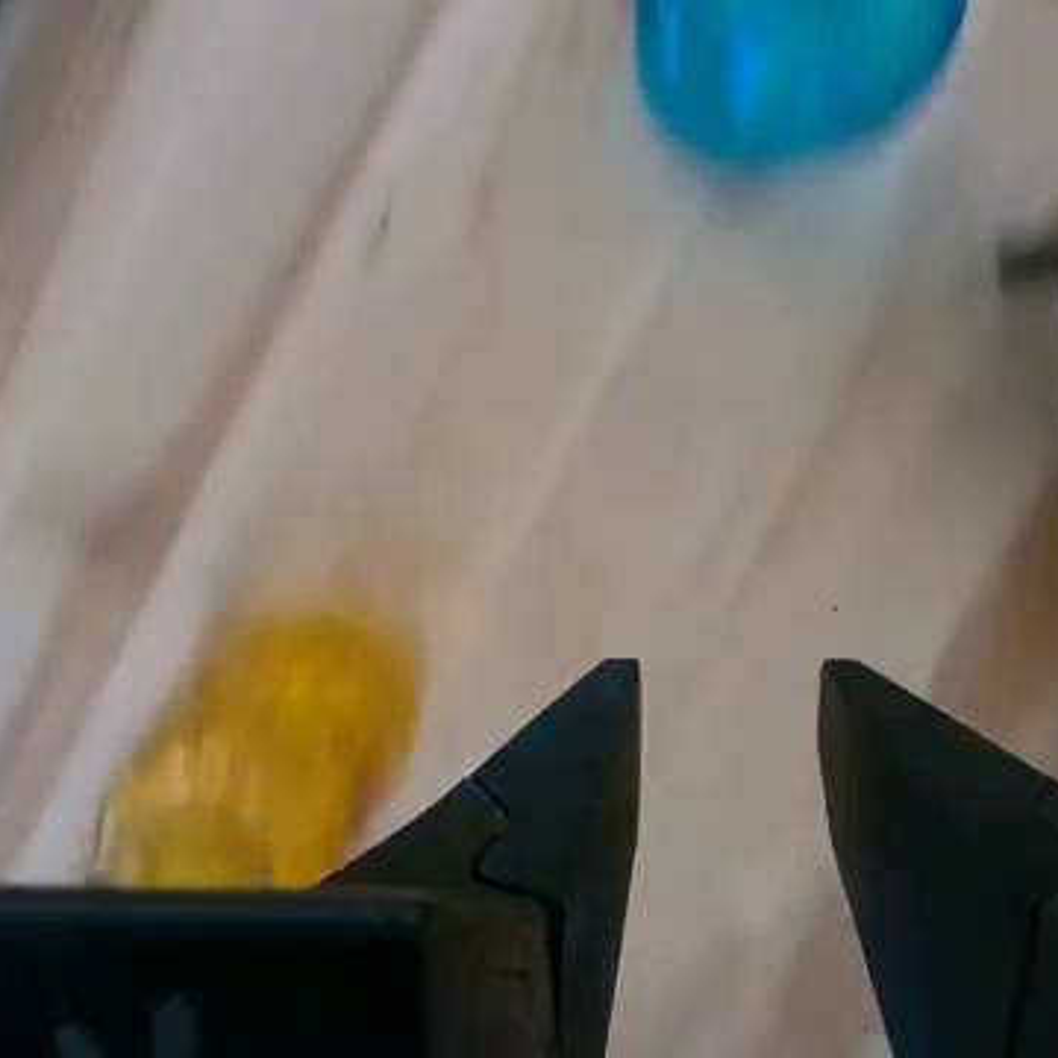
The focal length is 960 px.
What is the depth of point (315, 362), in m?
0.268
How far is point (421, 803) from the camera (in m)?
0.299
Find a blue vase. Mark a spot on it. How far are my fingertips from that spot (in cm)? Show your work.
Where the fingertips would meet: at (744, 703), depth ≈ 11.0 cm
Blue vase: at (783, 77), depth ≈ 18.8 cm
Forward = object depth - fingertip depth = 18.8 - 11.0 = 7.8 cm
Right of the fingertips ≈ 1.5 cm
Down from the fingertips ≈ -11.0 cm
Total distance = sqrt(forward^2 + right^2 + down^2) = sqrt(7.8^2 + 1.5^2 + (-11.0)^2) = 13.6 cm
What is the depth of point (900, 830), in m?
0.080
